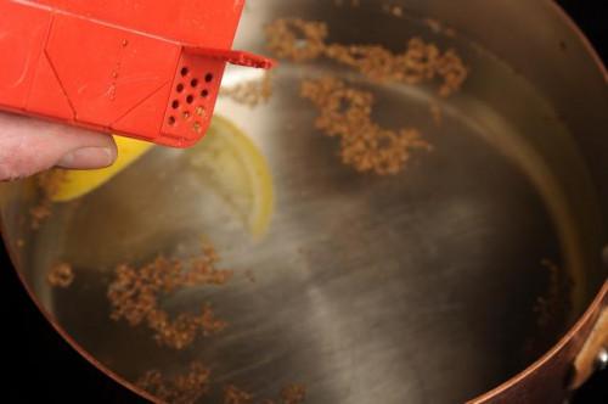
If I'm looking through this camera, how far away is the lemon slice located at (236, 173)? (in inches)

Maybe 17.2 inches.

